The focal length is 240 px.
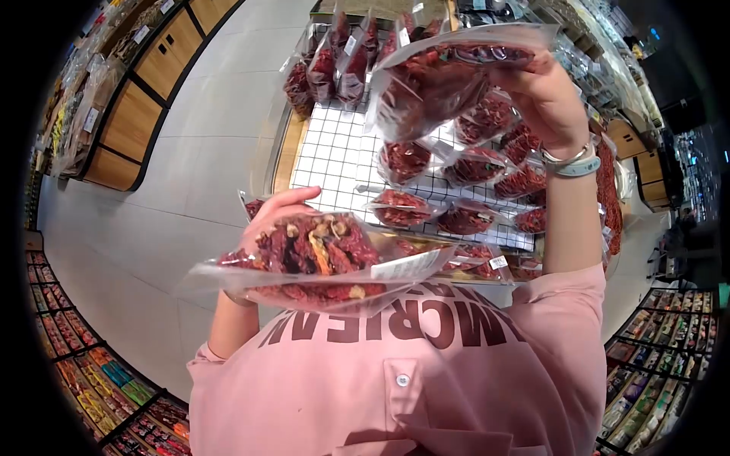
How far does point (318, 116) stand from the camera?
1.946ft

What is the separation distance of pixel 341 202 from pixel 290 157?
0.243 meters

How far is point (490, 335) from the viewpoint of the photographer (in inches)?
7.80

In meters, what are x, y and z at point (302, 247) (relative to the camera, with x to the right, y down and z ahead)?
(-0.045, 0.013, 0.132)

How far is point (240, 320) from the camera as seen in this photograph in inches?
9.40

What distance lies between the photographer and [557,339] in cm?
17.9

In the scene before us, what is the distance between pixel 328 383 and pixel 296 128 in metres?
0.711

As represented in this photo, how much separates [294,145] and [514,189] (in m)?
0.639

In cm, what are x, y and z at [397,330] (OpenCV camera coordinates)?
(1.6, 9.4, 19.8)

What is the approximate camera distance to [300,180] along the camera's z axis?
0.575 m

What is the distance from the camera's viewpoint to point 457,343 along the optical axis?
19.5 centimetres

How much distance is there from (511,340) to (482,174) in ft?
1.081

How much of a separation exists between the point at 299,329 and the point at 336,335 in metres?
0.037

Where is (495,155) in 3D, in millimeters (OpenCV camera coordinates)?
(228, -140, 408)

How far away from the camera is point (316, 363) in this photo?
170 millimetres

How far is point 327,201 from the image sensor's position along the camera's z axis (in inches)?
22.95

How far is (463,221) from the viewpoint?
45.4 cm

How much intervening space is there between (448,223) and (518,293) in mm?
255
